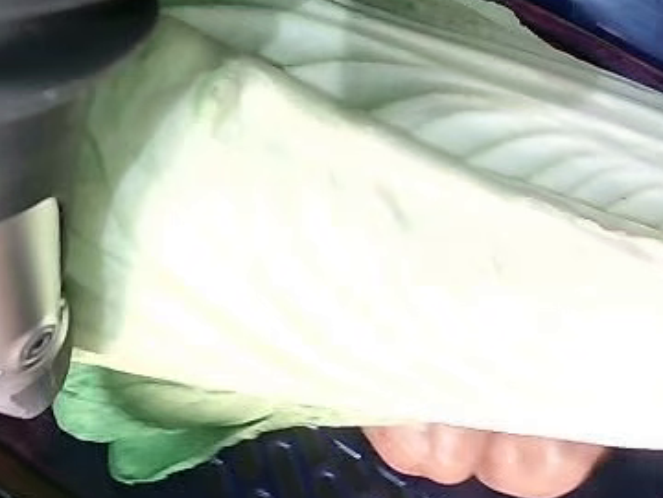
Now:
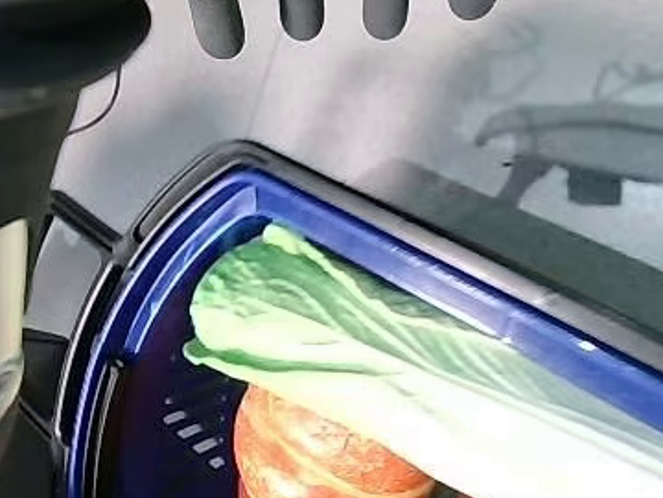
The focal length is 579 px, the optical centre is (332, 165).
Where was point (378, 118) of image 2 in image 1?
out of view
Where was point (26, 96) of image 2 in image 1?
on the gripper
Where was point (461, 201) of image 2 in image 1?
out of view
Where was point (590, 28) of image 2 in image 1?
out of view
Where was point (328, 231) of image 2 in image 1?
out of view
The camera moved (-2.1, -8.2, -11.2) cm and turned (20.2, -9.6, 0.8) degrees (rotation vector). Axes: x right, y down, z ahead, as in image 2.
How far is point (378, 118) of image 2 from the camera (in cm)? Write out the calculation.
In image 1: out of view, so can't triangulate
Depth by eye ≈ 69.3 cm
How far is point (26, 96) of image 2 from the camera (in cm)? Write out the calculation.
In image 1: it moves with the camera, so can't triangulate
Depth by eye ≈ 5.0 cm
